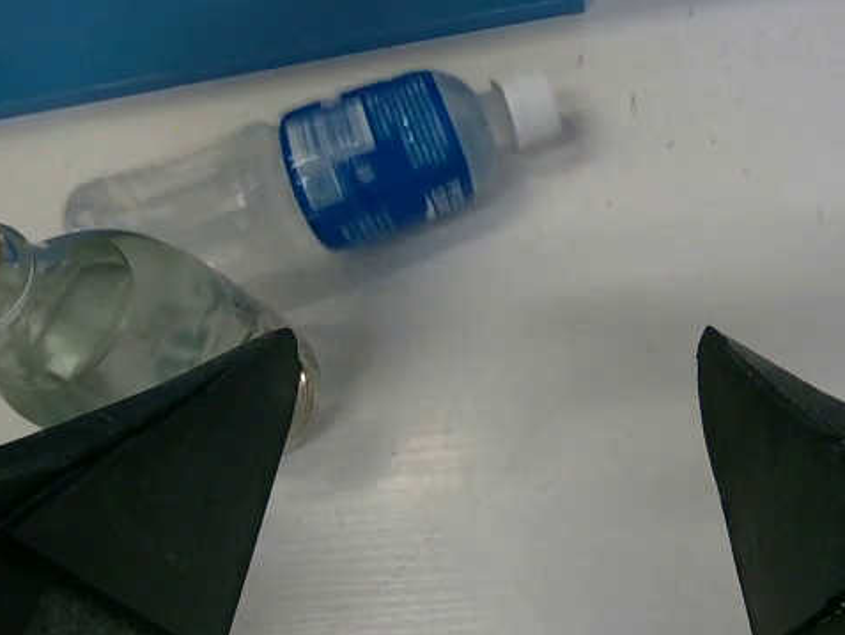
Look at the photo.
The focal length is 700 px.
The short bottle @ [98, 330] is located 11.3 centimetres from the end effector's fingertips.
